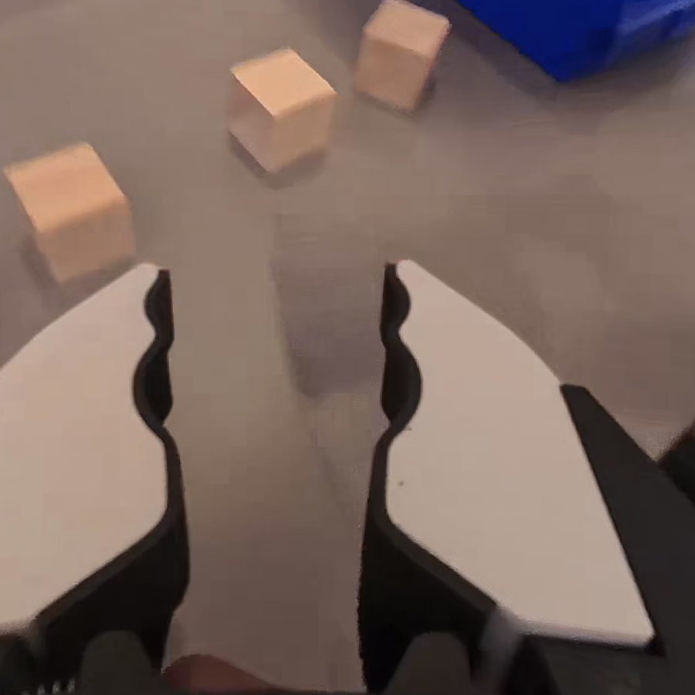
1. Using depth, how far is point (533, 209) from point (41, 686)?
0.330 meters
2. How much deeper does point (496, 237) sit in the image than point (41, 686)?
0.267 meters
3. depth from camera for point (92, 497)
0.072 meters
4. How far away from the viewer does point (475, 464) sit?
0.082 meters
